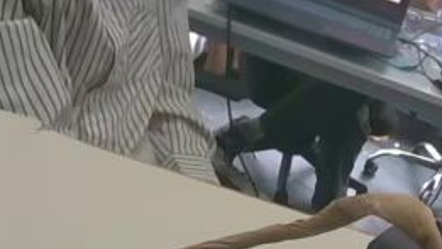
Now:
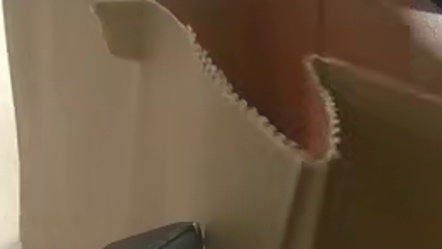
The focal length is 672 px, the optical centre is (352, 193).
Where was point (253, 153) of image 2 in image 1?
moved
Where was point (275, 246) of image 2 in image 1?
moved
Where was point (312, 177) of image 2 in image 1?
moved
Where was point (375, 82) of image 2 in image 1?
out of view
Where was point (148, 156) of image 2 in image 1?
out of view
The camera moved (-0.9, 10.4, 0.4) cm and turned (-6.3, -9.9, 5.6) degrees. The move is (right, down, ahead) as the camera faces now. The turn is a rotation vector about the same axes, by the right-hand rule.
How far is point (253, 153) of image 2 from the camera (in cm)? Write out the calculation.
Same point in image 1: it moved, so can't triangulate
Estimated depth ≈ 9.1 cm
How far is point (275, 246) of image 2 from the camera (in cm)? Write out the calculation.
Same point in image 1: it moved, so can't triangulate
Estimated depth ≈ 8.9 cm
